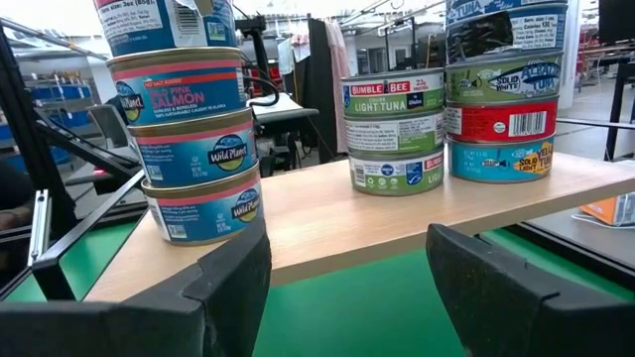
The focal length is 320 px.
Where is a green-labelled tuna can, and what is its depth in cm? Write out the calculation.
Location: (384, 175)
Edge pixels: (351, 177), (442, 169)
Size in pixels = √((442 - 351)² + (177 - 169)²) = 91 px
Actual size ≈ 7.6 cm
Depth = focal length × actual size / size in pixels = 320 × 7.6 / 91 = 26.7 cm
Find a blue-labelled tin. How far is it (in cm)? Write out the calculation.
Location: (199, 150)
Edge pixels: (141, 158), (254, 141)
Size in pixels = √((254 - 141)² + (158 - 141)²) = 114 px
Actual size ≈ 7.4 cm
Depth = focal length × actual size / size in pixels = 320 × 7.4 / 114 = 20.8 cm
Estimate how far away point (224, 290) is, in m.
0.067
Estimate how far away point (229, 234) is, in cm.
22.6
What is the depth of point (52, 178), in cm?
63.3
